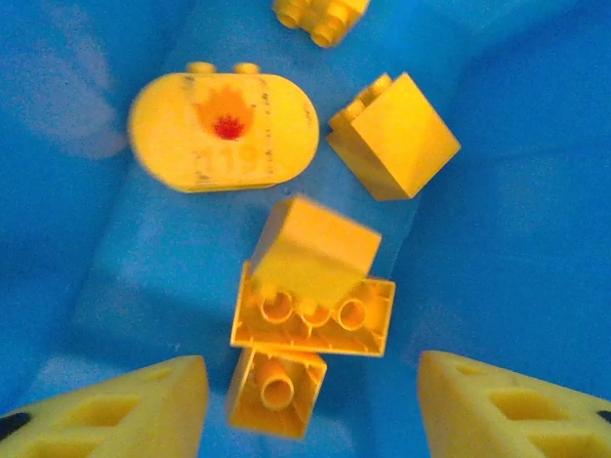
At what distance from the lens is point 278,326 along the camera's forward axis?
153 millimetres

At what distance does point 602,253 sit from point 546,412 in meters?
0.053

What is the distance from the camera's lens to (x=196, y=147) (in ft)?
0.413

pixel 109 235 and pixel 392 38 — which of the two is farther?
pixel 392 38

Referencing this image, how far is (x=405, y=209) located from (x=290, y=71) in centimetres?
8.2

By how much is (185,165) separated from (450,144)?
0.335ft

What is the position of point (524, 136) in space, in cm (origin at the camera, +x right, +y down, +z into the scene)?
(8.0, -3.4, 13.8)

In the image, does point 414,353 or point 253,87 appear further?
point 414,353

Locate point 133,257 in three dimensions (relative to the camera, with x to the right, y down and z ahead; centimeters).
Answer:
(-6.9, 1.1, 15.2)

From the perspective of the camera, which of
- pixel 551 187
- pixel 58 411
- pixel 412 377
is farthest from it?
pixel 412 377

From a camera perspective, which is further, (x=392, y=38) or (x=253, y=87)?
(x=392, y=38)

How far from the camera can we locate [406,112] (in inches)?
5.78

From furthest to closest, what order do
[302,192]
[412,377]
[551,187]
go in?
[302,192] → [412,377] → [551,187]

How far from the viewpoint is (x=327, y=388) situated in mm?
174

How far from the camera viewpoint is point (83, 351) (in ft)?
0.488

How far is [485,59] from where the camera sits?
173 mm

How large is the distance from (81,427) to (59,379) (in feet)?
0.356

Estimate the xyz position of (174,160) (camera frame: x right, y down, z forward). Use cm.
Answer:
(-4.3, -2.2, 12.4)

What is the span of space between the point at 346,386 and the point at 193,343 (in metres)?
0.072

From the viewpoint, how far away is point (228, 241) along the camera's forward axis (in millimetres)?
162

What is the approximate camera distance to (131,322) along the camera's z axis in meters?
0.153

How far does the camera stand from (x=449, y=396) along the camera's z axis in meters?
0.074

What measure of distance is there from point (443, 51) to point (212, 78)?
0.118 m
